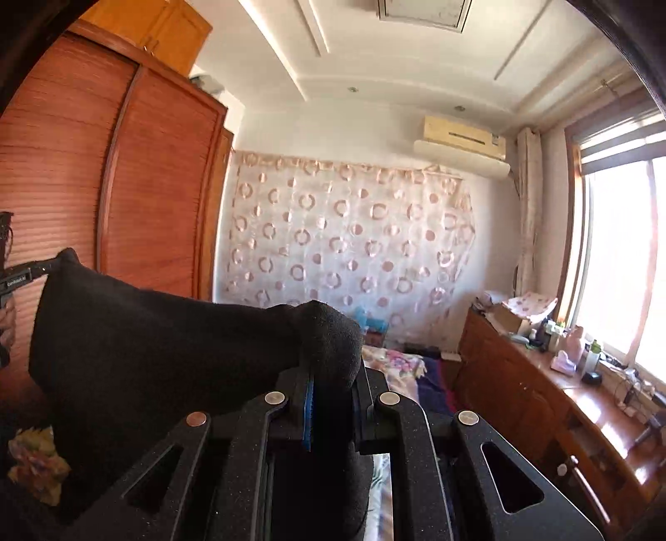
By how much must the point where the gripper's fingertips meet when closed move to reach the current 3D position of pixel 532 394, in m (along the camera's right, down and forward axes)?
(1.041, 0.514, 0.835)

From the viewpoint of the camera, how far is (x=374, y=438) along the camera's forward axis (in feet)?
0.22

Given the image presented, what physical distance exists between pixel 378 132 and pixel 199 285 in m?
1.91

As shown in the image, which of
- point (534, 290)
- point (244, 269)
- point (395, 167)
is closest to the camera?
point (534, 290)

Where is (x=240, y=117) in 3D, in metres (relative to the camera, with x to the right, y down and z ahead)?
(-0.909, -1.739, 2.170)

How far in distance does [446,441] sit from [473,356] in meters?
2.09

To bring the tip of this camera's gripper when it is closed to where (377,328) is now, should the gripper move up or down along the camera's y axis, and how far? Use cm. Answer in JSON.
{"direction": "down", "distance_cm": 30.6}

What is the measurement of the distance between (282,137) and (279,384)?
2.57 m

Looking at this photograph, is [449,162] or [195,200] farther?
[449,162]

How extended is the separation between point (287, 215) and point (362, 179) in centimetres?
72.6

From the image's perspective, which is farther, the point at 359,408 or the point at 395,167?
the point at 395,167

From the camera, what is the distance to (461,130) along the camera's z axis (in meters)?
1.72

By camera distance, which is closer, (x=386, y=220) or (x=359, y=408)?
(x=359, y=408)

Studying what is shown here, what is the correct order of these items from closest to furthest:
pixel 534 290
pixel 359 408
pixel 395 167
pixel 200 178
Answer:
pixel 359 408, pixel 200 178, pixel 534 290, pixel 395 167

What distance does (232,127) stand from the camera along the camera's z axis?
2.12 m

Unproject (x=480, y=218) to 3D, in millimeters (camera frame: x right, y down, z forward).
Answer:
(1302, -595, 1946)

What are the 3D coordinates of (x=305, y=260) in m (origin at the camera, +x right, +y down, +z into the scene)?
(-0.210, -0.232, 2.290)

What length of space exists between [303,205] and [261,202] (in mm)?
415

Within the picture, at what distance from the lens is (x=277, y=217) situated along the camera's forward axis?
2277 millimetres

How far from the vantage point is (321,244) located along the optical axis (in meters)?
2.25

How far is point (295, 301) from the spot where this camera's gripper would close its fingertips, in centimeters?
225.6

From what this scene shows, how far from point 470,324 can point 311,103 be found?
8.107 ft

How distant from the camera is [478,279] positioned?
6.662ft

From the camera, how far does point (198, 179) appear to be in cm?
126.8

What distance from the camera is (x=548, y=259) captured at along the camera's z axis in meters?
1.45

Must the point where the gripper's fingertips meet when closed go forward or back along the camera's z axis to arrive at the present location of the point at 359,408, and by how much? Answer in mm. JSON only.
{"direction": "back", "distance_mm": 50}

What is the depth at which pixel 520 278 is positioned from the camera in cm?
169.4
